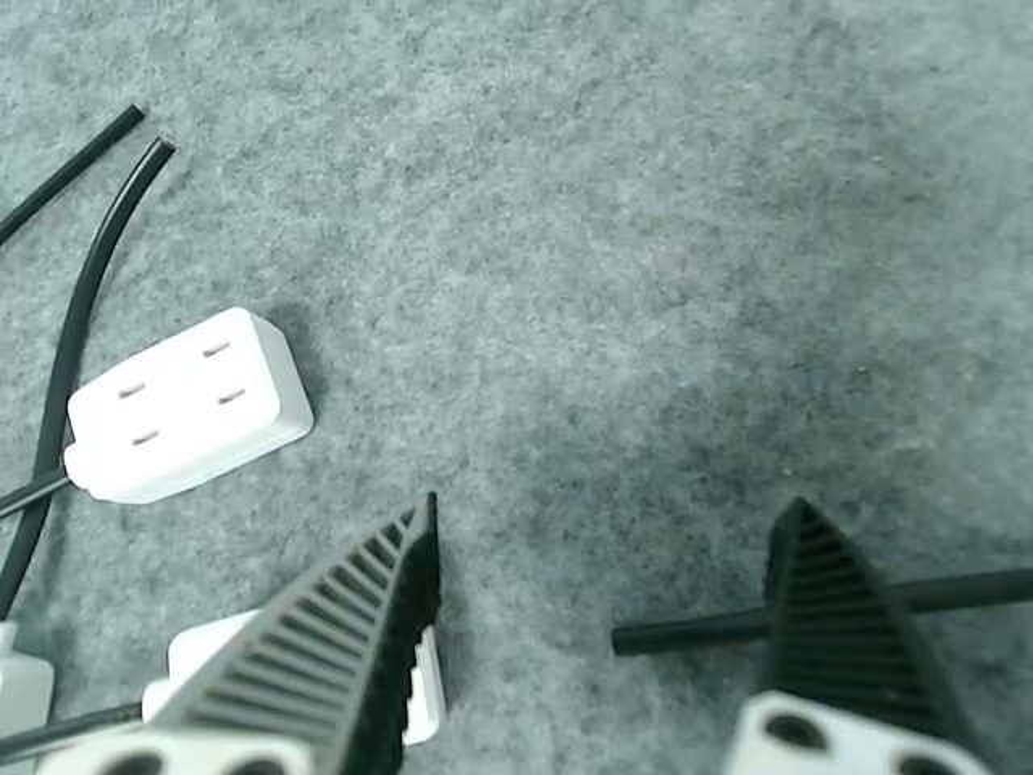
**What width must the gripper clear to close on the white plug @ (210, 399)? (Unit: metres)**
0.03

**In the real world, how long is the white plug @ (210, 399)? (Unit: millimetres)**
57

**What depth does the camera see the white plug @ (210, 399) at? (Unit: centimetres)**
16

